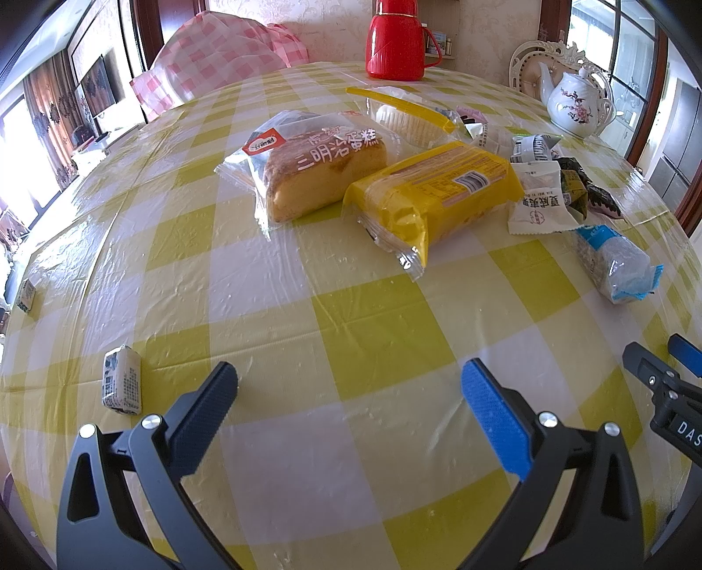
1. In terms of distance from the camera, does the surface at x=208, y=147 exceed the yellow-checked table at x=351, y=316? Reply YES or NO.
YES
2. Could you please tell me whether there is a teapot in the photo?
Yes, there is.
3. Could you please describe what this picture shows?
A robot gripper's two fingers reach over a table with a checked cloth, where packaged snacks lie in front of a red jug and a floral teapot.
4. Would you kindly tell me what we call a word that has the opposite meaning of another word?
An antonym
